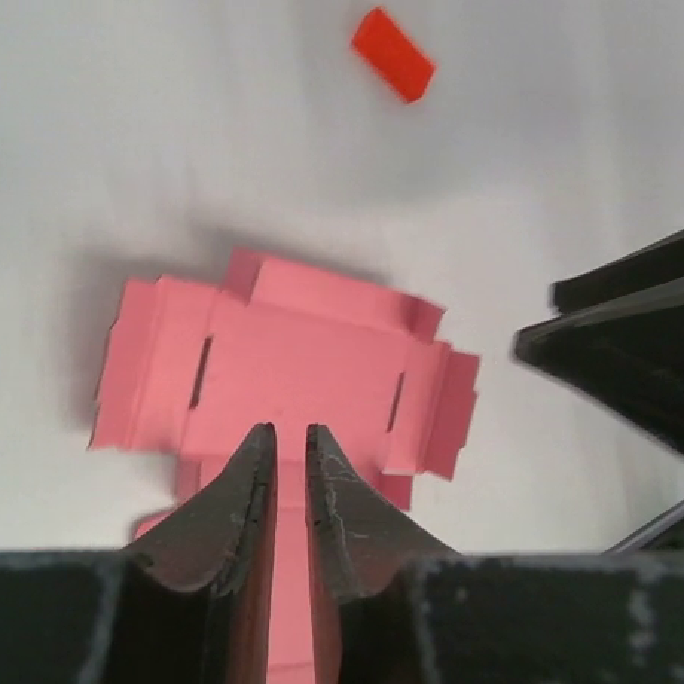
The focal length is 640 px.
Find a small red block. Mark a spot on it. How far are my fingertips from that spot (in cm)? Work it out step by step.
Where the fingertips would meet: at (289, 435), depth ≈ 14.9 cm
Small red block: at (393, 54), depth ≈ 35.8 cm
Forward = object depth - fingertip depth = 35.8 - 14.9 = 20.9 cm
Right of the fingertips ≈ 5.6 cm
Down from the fingertips ≈ -18.9 cm
Distance = √(forward² + right² + down²) = √(20.9² + 5.6² + (-18.9)²) = 28.7 cm
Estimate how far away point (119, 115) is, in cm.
28.4
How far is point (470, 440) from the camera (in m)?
0.409
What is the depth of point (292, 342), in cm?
32.1
